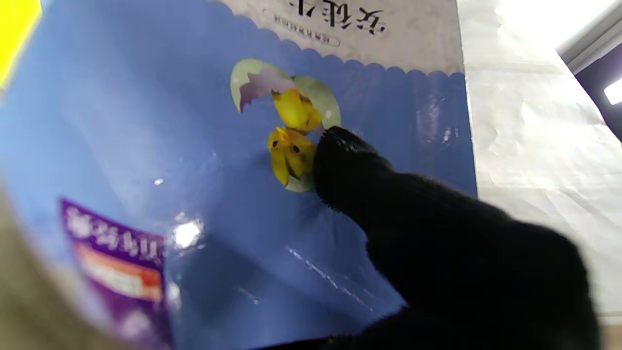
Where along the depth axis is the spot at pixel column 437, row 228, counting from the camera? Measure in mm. Approx. 60 mm
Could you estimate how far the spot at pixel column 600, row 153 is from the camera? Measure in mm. Approx. 555 mm
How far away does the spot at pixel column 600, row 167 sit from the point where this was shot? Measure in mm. Approx. 538 mm
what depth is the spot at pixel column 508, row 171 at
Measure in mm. Approx. 535 mm
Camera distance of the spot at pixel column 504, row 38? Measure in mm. Approx. 699 mm
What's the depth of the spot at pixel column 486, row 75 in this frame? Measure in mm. Approx. 634 mm
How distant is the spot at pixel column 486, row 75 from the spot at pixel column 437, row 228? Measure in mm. Approx. 751 mm
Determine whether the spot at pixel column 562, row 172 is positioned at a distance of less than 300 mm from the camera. No
